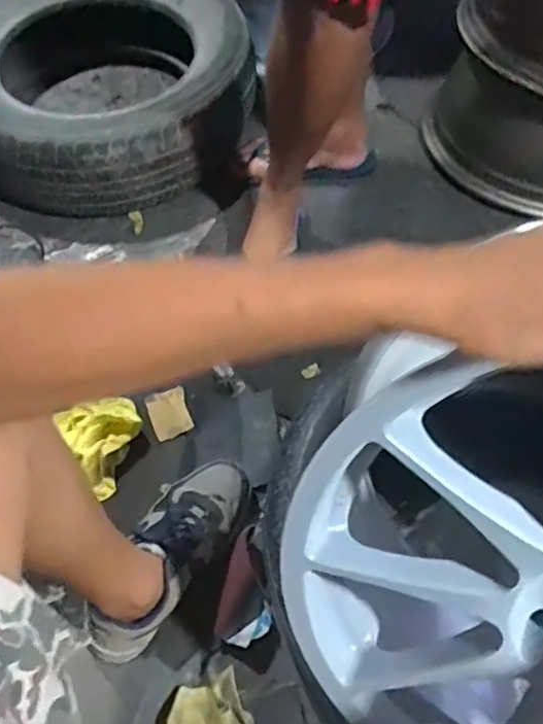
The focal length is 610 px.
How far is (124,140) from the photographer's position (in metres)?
0.946

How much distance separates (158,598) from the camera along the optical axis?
2.104 feet

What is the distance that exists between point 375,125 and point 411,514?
786 millimetres

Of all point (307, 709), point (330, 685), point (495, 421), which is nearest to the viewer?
point (330, 685)

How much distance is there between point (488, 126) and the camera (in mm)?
1116

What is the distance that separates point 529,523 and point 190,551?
0.389m

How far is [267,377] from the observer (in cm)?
93.0

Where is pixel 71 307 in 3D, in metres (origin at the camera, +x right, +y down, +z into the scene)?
(-0.092, -0.025, 0.271)

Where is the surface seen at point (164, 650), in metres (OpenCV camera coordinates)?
(-0.128, 0.340, 0.707)

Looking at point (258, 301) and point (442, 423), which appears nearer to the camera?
point (258, 301)

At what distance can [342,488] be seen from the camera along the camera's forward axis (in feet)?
1.556

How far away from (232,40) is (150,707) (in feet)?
3.248

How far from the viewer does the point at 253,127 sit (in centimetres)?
113.1

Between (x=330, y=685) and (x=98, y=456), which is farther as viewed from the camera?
(x=98, y=456)

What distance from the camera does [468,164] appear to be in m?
1.171

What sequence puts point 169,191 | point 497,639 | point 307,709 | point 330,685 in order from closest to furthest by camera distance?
point 497,639 < point 330,685 < point 307,709 < point 169,191

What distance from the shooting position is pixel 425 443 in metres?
0.427

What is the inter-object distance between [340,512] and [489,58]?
0.851 meters

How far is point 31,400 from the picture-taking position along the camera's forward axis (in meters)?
0.273

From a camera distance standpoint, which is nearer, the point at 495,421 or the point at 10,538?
the point at 10,538

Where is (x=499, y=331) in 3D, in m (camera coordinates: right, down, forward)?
(0.103, -0.014, 0.301)

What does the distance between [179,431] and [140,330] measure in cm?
60.0

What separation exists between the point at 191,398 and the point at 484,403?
0.382 m
